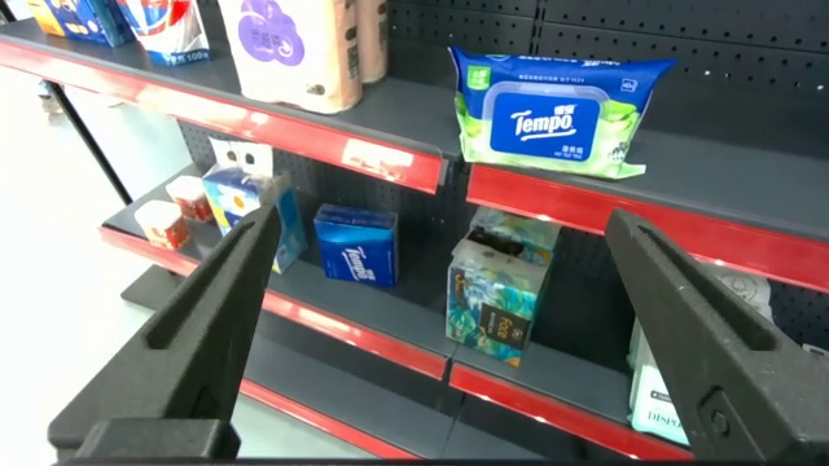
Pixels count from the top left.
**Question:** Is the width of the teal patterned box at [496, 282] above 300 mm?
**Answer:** nope

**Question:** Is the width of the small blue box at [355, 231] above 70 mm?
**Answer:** yep

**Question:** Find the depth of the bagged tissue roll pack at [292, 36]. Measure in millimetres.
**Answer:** 452 mm

